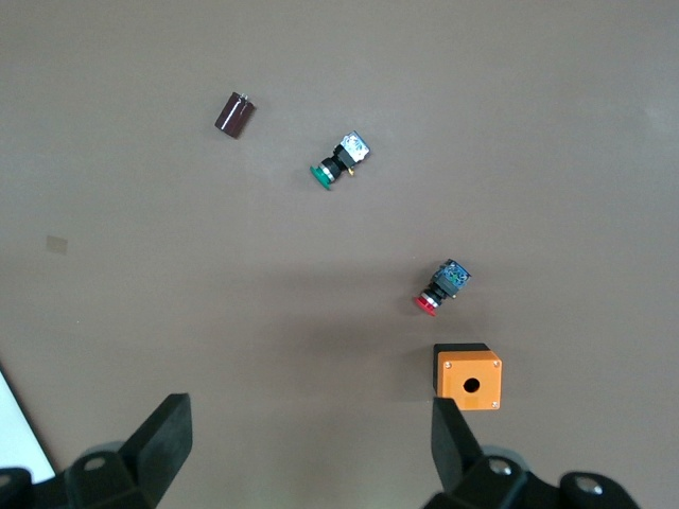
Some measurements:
What is the depth value of the spot at (396,245)? 58.1 centimetres
Depth of the spot at (199,435) from the viewer? 63.1 centimetres
Camera-to-spot at (214,31) range? 53.9 centimetres
What's the range from the camera to the spot at (108,224)? 58.2 centimetres
If I'm looking through this camera, how far away is the spot at (38,118)? 56.0 centimetres
Using depth, how far is the spot at (108,224) from the spot at (38,118)? 16.9 centimetres
Please compute the straight-line distance between the spot at (199,435) and the spot at (396,245). 41.9 centimetres
